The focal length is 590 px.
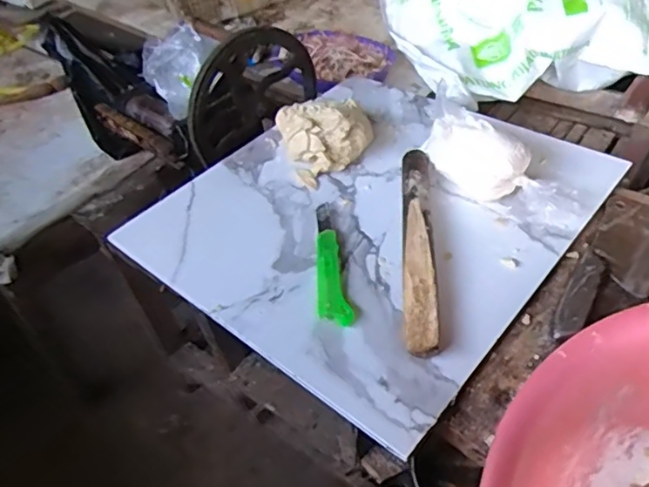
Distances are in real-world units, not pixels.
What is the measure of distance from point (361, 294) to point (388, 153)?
25.8 centimetres

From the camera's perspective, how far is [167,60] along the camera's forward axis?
101.3cm

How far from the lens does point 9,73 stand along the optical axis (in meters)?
1.803

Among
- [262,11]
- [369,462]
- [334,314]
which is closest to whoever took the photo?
[334,314]

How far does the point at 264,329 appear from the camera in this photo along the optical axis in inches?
25.34

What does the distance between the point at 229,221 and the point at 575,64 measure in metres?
0.863

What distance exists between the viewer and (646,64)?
1.136m

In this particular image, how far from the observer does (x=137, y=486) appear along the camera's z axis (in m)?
1.527

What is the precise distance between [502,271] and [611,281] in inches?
4.57

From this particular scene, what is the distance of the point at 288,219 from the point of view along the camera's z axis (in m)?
0.766

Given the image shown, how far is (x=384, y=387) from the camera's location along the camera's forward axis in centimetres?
57.0

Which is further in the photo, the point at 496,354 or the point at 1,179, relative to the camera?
the point at 1,179

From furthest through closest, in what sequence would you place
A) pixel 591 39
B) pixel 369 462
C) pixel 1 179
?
pixel 1 179 → pixel 591 39 → pixel 369 462

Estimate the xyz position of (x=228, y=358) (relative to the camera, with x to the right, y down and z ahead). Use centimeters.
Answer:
(-19.1, 23.1, 123.4)

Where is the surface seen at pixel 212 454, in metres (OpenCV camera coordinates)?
(-0.265, 0.503, 1.483)

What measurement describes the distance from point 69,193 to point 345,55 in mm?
665

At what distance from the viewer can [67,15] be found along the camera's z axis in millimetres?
1938

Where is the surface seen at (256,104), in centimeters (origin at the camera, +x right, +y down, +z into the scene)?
(-11.3, -23.6, 98.9)

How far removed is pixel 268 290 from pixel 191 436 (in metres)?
0.949

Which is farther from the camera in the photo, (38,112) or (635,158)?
(38,112)

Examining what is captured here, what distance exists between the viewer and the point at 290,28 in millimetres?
1639

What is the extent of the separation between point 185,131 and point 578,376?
2.341 feet
